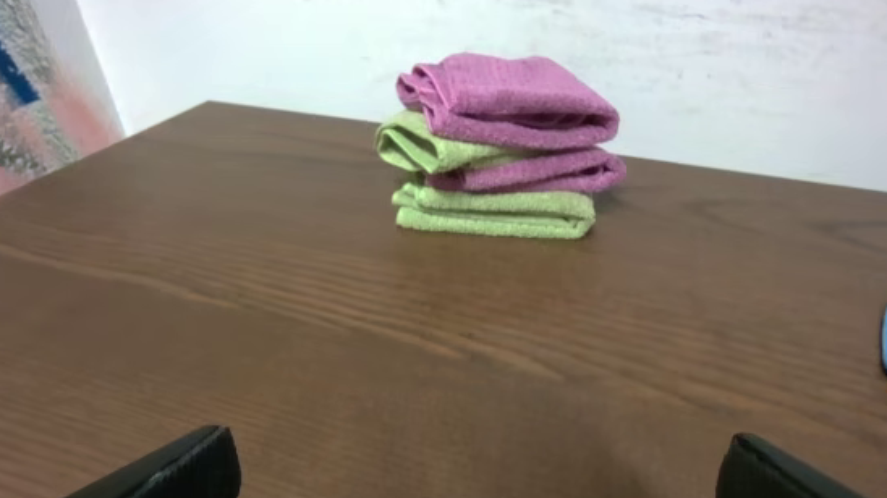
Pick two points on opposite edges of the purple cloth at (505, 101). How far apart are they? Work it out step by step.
True size ≈ 16.3 cm
Edge pixels: (398, 96), (611, 106)
Size in pixels = sqrt((611 - 398)^2 + (106 - 96)^2) = 213 px
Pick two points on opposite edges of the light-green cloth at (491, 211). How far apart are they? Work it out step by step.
True size ≈ 15.9 cm
Edge pixels: (398, 206), (595, 218)
Size in pixels = sqrt((595 - 398)^2 + (218 - 206)^2) = 197 px
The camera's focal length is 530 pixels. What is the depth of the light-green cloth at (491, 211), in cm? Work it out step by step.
Distance = focal length * true size / size in pixels = 530 * 15.9 / 197 = 42.8 cm
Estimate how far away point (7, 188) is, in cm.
59.7
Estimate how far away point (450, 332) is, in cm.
34.1
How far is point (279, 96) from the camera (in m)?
0.70
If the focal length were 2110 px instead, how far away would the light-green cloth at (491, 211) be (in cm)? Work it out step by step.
Distance = focal length * true size / size in pixels = 2110 * 15.9 / 197 = 170.3 cm
